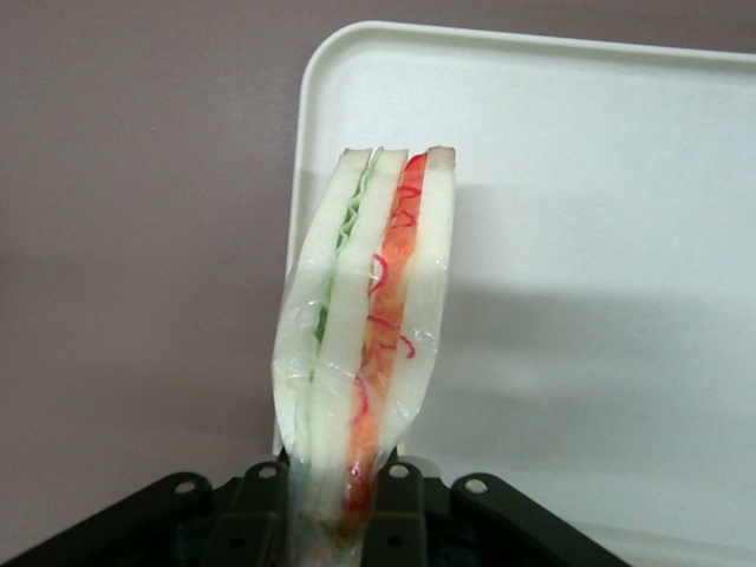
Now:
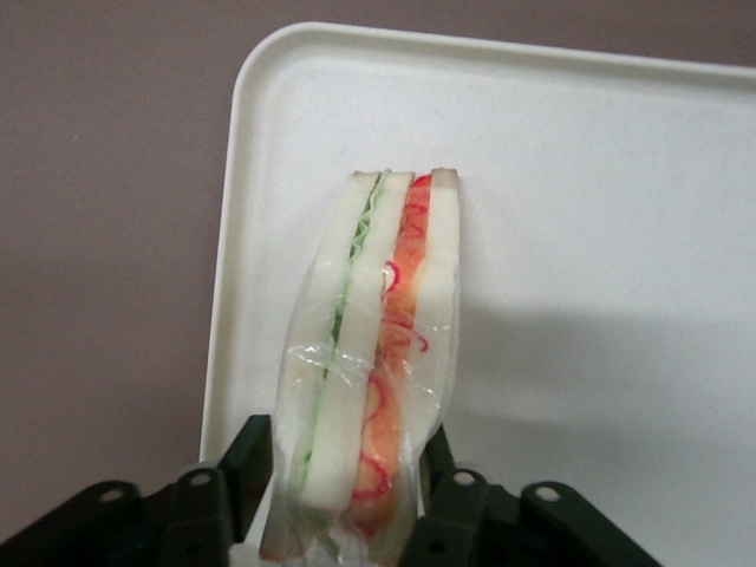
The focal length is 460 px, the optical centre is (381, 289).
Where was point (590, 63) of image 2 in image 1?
[614, 52]
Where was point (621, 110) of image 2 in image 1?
[641, 93]
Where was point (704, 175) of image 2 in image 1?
[712, 148]
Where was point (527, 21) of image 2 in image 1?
[558, 16]
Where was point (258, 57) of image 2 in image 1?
[323, 53]
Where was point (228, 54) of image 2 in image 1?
[292, 50]
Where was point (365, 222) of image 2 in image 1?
moved
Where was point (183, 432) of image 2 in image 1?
[257, 385]
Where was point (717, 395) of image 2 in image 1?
[721, 337]
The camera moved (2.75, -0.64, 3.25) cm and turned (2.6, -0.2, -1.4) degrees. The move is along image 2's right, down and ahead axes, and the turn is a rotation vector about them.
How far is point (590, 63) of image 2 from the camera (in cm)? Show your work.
Match in image 1: (614, 52)
Lens distortion: small
With the camera's turn undone = (614, 52) rotated by (-2.6, 0.2, 1.4) degrees = (616, 83)
Disparity in x = 616 - 590 = 26 px
Pixels from centre = 616 - 381 = 235 px
Depth = (focal length × move right - pixels from centre × move ahead) / disparity = (460 × 2.75 - 235 × 3.25) / 26 = (1265 - 763.75) / 26 = 501.25 / 26 = 19.3 cm
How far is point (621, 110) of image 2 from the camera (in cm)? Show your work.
Match in image 1: (641, 93)
Lens distortion: small
With the camera's turn undone = (641, 93) rotated by (-2.6, 0.2, 1.4) degrees = (643, 123)
Disparity in x = 643 - 621 = 22 px
Pixels from centre = 643 - 381 = 262 px
Depth = (focal length × move right - pixels from centre × move ahead) / disparity = (460 × 2.75 - 262 × 3.25) / 22 = (1265 - 851.5) / 22 = 413.5 / 22 = 18.8 cm
